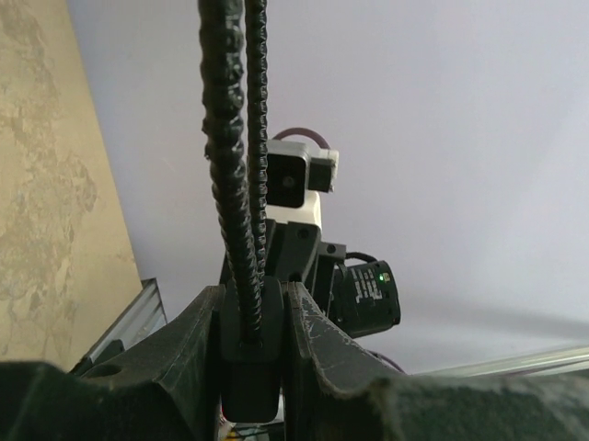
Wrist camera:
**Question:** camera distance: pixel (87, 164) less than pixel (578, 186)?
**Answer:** yes

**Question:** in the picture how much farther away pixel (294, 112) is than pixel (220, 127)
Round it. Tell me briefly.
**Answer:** Along the optical axis, pixel (294, 112) is offset behind pixel (220, 127) by 24 in.

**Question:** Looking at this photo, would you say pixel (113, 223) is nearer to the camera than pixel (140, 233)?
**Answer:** yes

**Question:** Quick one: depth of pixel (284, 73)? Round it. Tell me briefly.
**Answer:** The range from the camera to pixel (284, 73) is 26 in.

